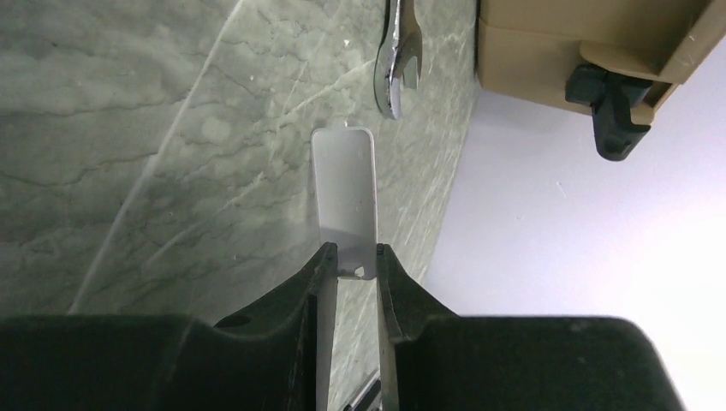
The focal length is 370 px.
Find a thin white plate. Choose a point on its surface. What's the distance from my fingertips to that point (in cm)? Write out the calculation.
Where the fingertips would meet: pixel (355, 250), depth ≈ 14.9 cm
Thin white plate: pixel (343, 158), depth ≈ 14.0 cm
Ahead = object depth − fingertip depth = 14.0 − 14.9 = -0.9 cm
Right of the fingertips ≈ -0.4 cm
Down from the fingertips ≈ -3.6 cm
Straight-line distance = √(ahead² + right² + down²) = √((-0.9)² + (-0.4)² + (-3.6)²) = 3.7 cm
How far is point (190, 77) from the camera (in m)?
0.089
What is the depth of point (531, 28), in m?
0.322
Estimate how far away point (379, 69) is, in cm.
18.1
